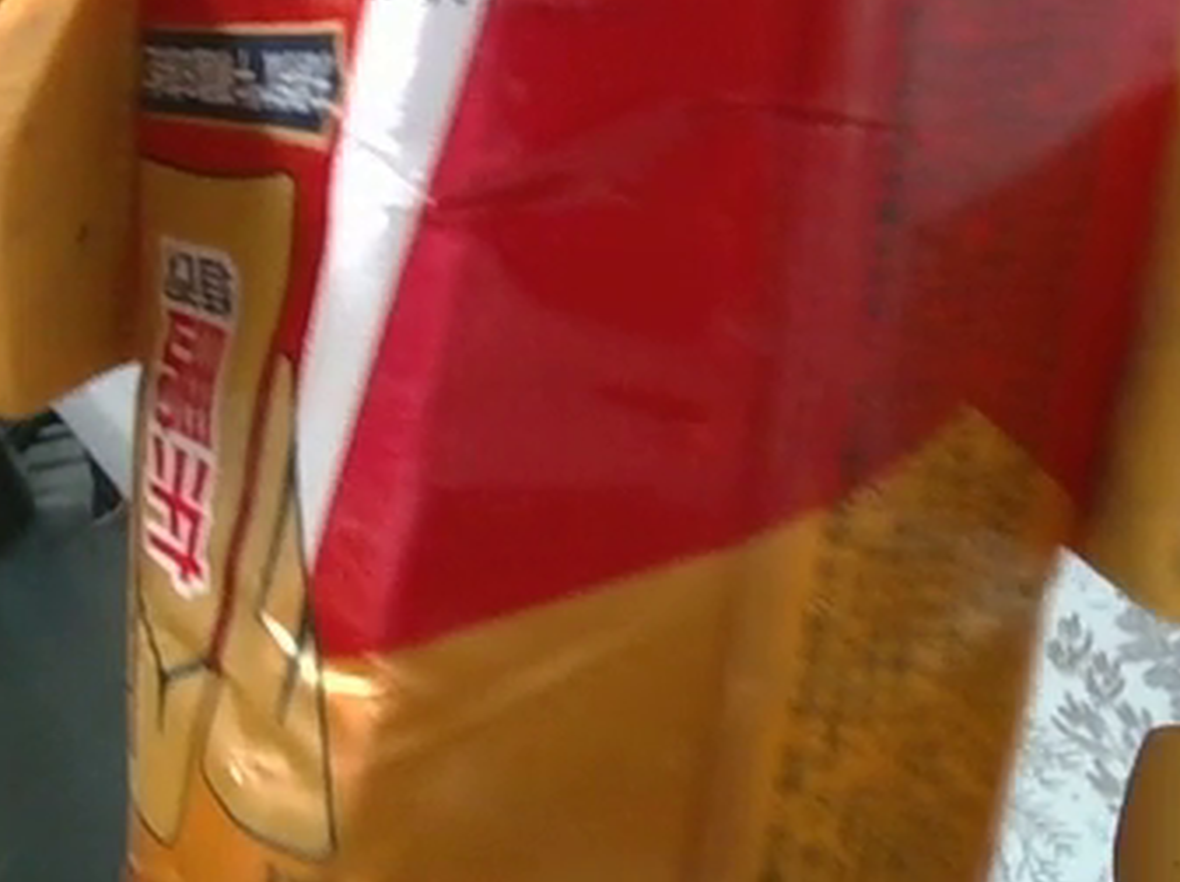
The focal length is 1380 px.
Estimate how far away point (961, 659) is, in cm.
7.6
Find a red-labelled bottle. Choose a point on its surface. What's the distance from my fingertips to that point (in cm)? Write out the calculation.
Where the fingertips would meet: pixel (523, 800), depth: about 9.4 cm
Red-labelled bottle: pixel (618, 236), depth: about 6.5 cm
Ahead = object depth - fingertip depth = 6.5 - 9.4 = -2.9 cm
Right of the fingertips: about 0.4 cm
Down from the fingertips: about -3.7 cm
Distance = sqrt(ahead^2 + right^2 + down^2) = sqrt((-2.9)^2 + 0.4^2 + (-3.7)^2) = 4.7 cm
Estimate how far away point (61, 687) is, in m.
0.744
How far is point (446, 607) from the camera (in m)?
0.069
